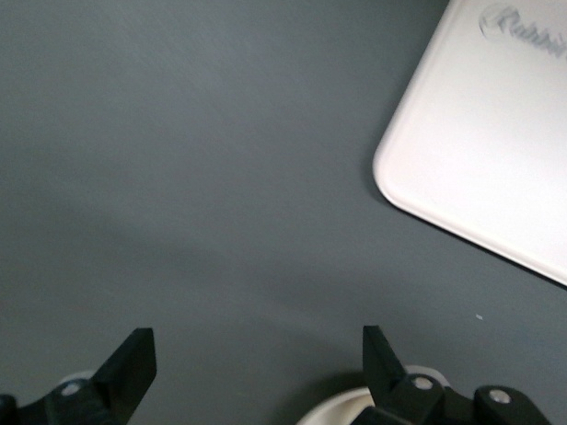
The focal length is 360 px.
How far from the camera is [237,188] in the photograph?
1.037ft

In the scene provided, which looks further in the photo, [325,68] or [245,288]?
[245,288]

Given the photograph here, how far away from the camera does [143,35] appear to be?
0.30 m

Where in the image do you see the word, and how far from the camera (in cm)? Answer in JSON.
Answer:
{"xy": [527, 32], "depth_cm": 28.9}

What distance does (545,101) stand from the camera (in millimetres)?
295

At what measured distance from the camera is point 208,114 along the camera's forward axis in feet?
1.02

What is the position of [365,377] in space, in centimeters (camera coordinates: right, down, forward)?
(3.4, 6.9, 14.8)

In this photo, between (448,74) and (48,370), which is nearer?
(448,74)

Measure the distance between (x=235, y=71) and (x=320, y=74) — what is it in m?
0.07

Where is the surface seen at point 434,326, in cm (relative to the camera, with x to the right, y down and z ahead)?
(13.8, 10.4, 32.4)

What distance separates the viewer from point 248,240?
1.053ft

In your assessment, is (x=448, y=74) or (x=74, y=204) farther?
(x=74, y=204)

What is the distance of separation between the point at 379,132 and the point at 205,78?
0.16 metres

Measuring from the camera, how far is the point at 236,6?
29.9 centimetres

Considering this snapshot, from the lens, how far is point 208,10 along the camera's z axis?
11.82 inches

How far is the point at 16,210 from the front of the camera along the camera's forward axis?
1.067ft

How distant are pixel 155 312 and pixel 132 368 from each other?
21.5 centimetres

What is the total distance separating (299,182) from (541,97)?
0.21 metres
